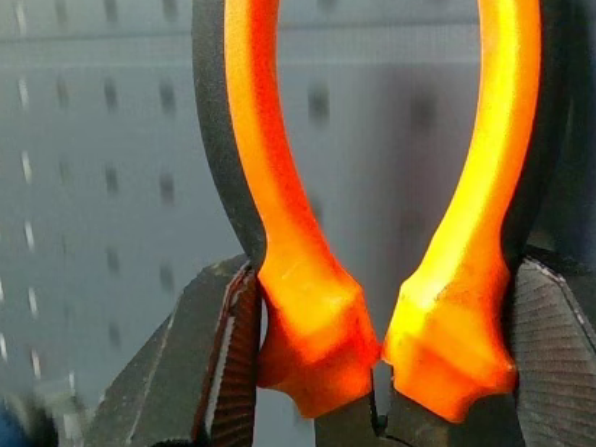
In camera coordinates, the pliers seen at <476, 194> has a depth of 0.080 m.
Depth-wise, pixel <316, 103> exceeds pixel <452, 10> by 0.022 m.
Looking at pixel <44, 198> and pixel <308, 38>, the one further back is pixel <44, 198>.
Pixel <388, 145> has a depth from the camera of 0.129 m.
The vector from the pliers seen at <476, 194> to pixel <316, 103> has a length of 0.067 m.
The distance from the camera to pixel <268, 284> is 0.083 m.
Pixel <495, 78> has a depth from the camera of 0.078 m.
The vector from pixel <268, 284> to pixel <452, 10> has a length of 0.072 m.
